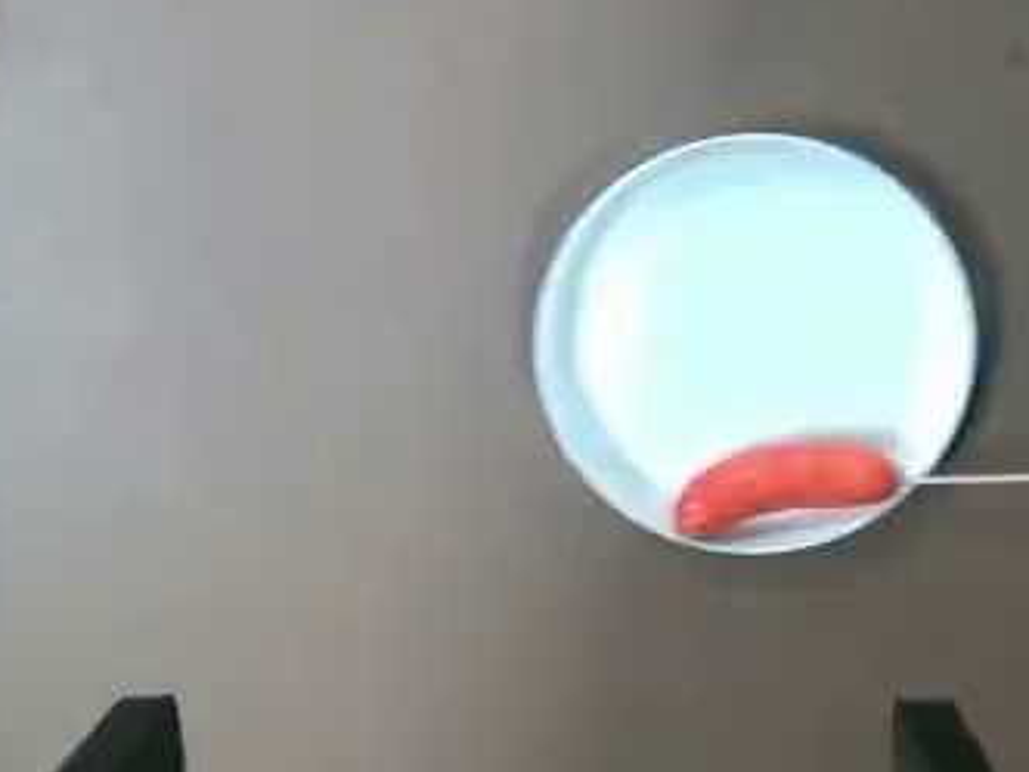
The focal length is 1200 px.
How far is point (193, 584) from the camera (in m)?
0.57
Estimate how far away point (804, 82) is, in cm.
50.5
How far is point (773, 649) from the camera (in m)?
0.56
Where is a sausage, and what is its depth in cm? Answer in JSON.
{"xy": [798, 472], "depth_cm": 51.0}
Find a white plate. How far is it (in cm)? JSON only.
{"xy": [754, 292], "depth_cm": 52.0}
